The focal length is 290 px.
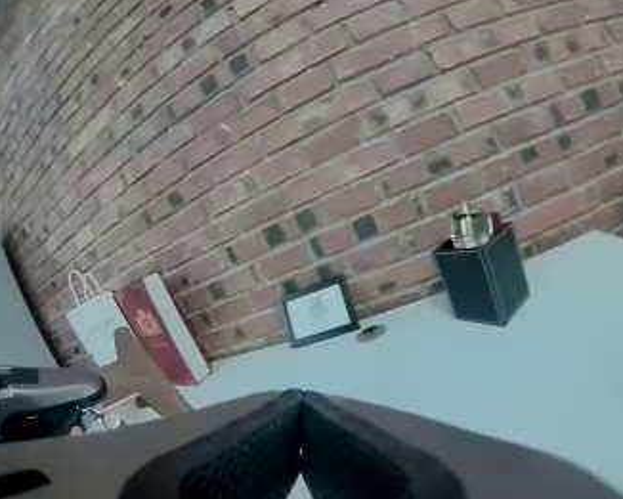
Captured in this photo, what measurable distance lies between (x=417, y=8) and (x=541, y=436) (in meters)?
0.653

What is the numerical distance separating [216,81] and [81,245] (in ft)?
2.032

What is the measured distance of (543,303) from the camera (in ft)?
1.108

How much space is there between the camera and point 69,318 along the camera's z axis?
570 millimetres

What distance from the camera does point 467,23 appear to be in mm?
421

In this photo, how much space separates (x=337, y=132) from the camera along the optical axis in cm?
51.7

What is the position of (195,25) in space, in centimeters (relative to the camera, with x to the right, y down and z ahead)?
(-24.6, -48.9, 51.1)

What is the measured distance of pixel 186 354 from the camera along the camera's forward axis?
0.576 meters

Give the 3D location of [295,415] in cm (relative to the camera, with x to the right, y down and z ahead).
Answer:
(-0.6, 6.0, 9.6)

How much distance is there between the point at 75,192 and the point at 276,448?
0.916m

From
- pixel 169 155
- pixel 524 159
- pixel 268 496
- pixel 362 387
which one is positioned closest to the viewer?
pixel 268 496

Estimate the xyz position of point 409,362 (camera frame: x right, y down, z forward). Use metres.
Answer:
(0.137, 0.155, 0.375)

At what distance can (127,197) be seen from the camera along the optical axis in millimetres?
640

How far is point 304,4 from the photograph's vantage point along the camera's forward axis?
1.531 ft

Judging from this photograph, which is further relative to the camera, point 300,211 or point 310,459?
point 300,211

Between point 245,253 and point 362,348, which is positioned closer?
point 362,348

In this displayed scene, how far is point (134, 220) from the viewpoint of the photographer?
65.0 cm

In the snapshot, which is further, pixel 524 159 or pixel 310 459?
pixel 524 159

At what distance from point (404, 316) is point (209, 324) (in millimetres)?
457

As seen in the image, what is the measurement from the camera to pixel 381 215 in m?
0.536

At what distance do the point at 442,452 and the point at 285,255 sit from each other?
1.767 feet

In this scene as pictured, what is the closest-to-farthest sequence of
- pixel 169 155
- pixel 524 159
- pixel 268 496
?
pixel 268 496
pixel 524 159
pixel 169 155

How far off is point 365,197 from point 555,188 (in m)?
0.370
